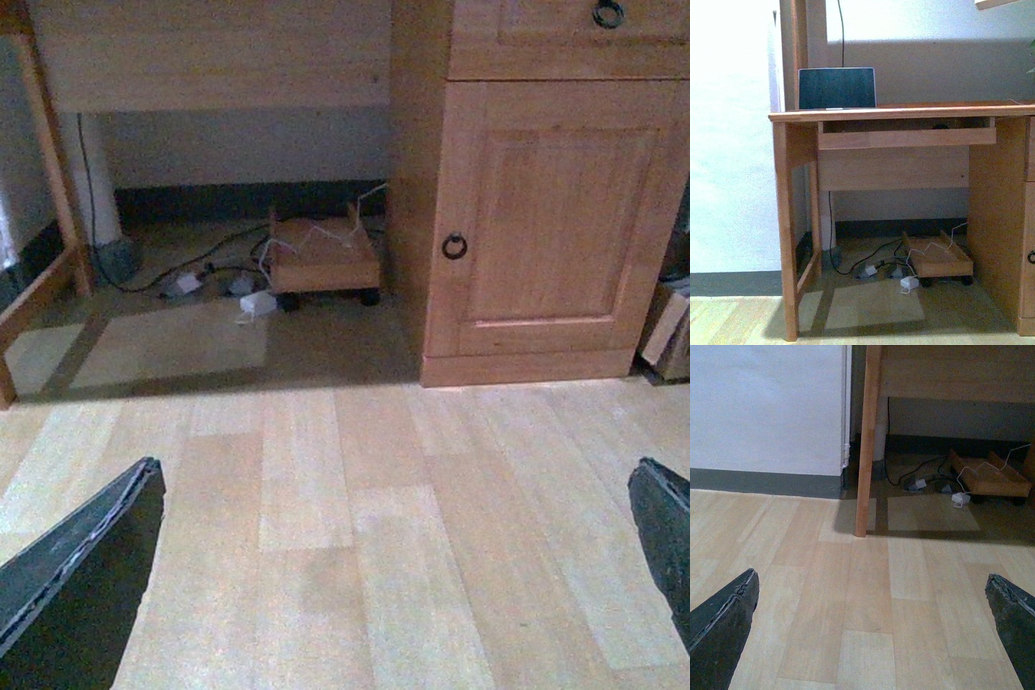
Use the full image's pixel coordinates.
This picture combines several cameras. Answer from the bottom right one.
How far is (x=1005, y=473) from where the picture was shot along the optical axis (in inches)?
54.55

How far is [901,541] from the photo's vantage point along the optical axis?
40.08 inches

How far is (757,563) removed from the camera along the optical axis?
2.851 ft

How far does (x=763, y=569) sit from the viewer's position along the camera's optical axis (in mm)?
846

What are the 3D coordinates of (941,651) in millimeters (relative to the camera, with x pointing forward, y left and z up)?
(650, -177, -303)

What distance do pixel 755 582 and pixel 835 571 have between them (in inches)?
30.79

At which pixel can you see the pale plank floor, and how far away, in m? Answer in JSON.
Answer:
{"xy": [854, 633], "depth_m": 0.677}

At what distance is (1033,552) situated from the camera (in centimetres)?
101.1

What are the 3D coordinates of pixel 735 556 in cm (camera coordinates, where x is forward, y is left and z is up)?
(88.8, 40.4, -12.5)

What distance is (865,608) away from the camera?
748 millimetres

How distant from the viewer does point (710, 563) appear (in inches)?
33.62

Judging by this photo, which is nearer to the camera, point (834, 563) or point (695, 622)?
point (695, 622)

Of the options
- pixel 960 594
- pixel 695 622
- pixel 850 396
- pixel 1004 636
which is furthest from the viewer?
pixel 850 396

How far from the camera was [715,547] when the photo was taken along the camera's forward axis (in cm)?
91.7

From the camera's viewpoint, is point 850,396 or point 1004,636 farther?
point 850,396

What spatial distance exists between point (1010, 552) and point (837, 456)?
2.333 ft

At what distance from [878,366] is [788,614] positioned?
2.268ft

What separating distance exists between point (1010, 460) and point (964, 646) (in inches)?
51.68
